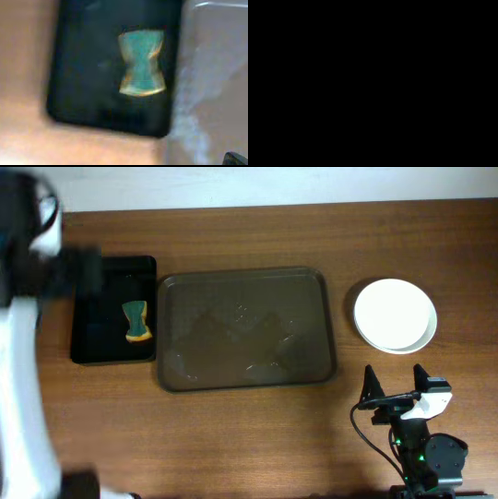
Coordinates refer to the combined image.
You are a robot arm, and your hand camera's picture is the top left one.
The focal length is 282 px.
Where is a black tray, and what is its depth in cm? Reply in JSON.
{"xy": [93, 44], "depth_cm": 44.6}
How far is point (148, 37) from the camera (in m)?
0.404
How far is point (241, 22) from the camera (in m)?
0.416
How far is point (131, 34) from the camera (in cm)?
41.6
